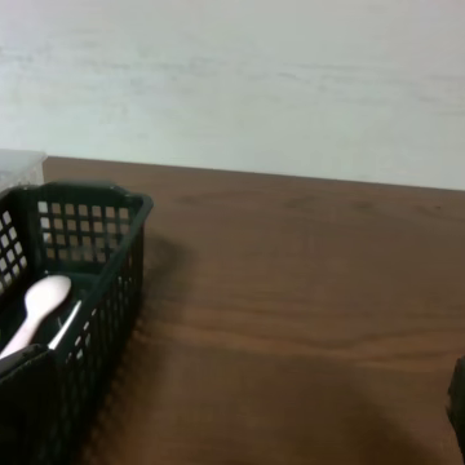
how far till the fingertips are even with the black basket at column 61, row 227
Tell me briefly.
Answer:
Approximately 26.5 cm.
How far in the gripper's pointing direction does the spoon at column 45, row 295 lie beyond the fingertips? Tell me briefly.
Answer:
Around 22.4 cm to go.
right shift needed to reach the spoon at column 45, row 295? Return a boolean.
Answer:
false
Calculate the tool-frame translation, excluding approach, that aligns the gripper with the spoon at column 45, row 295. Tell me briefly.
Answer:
Shift 17.4 cm to the left and 12.4 cm down.
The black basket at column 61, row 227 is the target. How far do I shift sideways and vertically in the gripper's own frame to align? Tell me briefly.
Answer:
It's 16.9 cm to the left and 8.1 cm down.
